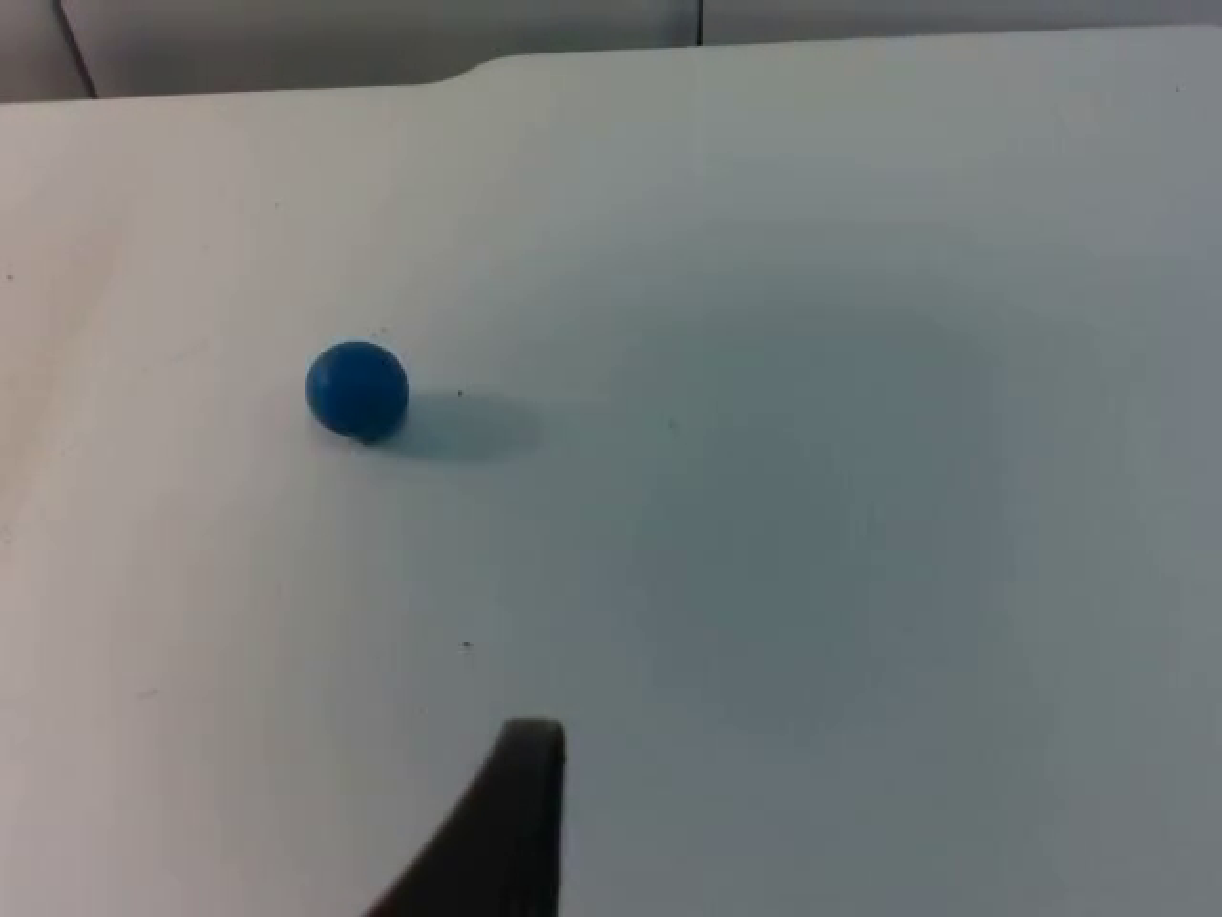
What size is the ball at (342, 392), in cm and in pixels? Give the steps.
Real size ≈ 4.3 cm
Edges: (306, 392), (409, 392)
Size in the image = 409 - 306 = 103 px
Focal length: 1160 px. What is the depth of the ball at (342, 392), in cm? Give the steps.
Depth = focal length × real size / size in the image = 1160 × 4.3 / 103 = 48.4 cm
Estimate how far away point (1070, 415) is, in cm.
51.8
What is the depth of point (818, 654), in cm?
43.9
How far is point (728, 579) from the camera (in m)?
0.463
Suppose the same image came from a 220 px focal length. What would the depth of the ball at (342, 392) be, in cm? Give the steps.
Depth = focal length × real size / size in the image = 220 × 4.3 / 103 = 9.2 cm
